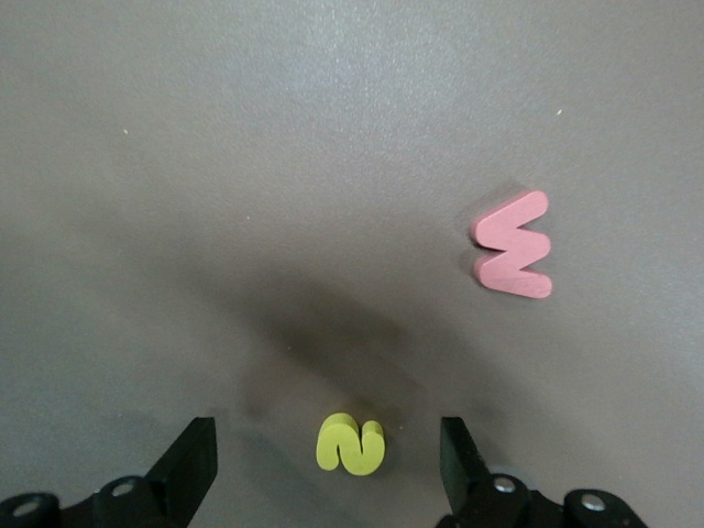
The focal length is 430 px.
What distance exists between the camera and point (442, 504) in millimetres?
168

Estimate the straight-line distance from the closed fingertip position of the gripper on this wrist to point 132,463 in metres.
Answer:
0.078

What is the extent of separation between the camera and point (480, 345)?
152mm

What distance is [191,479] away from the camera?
5.13 inches

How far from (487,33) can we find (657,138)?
0.064 m

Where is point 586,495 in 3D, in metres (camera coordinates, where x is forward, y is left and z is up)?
(0.100, -0.055, -0.054)

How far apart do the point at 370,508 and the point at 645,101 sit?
17.5cm

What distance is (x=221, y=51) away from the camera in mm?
131

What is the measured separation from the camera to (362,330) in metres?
0.151

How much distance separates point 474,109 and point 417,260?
5.1 centimetres

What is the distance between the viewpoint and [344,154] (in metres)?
0.137

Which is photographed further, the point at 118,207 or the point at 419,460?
the point at 419,460

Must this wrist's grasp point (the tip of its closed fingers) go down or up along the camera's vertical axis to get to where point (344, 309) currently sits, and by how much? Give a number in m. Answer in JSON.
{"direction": "up", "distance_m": 0.048}

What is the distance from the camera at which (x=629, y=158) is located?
13.7 cm

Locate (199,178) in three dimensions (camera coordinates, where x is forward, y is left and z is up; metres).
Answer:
(0.140, 0.051, 0.030)

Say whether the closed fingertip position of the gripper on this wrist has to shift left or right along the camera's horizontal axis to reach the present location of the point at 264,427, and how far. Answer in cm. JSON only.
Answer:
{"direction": "left", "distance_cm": 2.4}

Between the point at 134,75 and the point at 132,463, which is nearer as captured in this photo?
the point at 134,75

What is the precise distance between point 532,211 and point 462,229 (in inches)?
0.88

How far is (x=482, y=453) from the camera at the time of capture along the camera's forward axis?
0.162 m

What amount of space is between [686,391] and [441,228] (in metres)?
0.111

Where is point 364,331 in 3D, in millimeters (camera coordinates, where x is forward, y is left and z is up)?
(151, -3, -22)

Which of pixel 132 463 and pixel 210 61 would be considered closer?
pixel 210 61

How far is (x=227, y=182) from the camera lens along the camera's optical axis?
0.459ft

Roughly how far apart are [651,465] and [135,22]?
23.8cm

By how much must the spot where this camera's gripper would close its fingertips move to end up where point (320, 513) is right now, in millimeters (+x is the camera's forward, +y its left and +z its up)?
(5, 4, -36)
